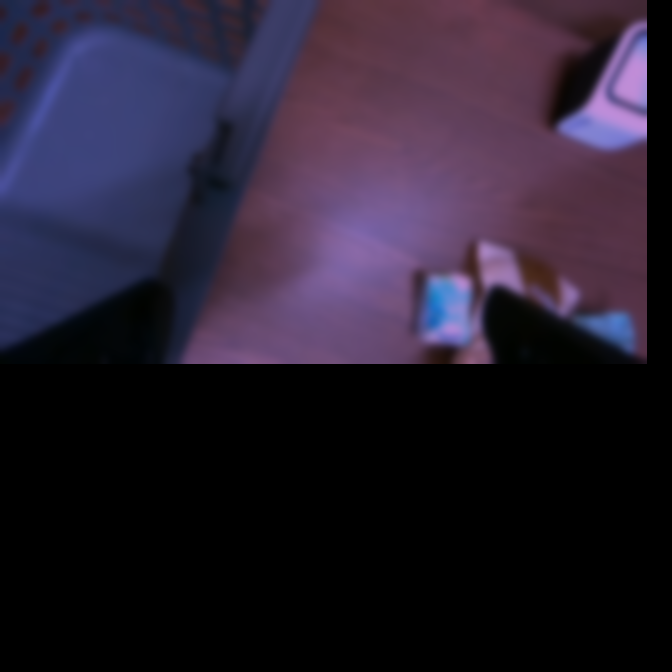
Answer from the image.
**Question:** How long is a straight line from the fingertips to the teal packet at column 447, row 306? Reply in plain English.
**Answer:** Approximately 0.305 m.

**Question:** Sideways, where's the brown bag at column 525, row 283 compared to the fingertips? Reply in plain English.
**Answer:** About 0.222 m to the right, I think.

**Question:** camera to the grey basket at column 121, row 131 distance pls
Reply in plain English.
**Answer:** Roughly 0.340 m from the viewpoint.

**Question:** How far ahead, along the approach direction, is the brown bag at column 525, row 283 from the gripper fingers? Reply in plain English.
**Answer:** Approximately 0.204 m.

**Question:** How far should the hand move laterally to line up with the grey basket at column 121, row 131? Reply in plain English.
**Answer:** Estimate: 0.212 m to the left.

